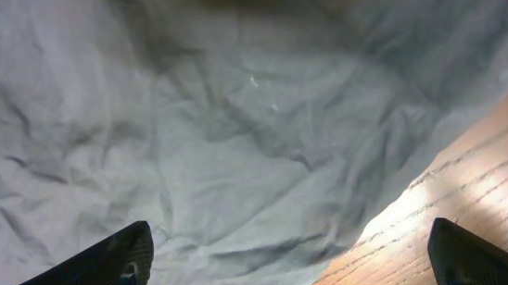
<question>Which way and how far, on each of its three axes, should the hand travel to reach the grey cloth at (x=226, y=117)?</question>
<answer>36 millimeters to the left, 9 millimeters up and 90 millimeters forward to get there.</answer>
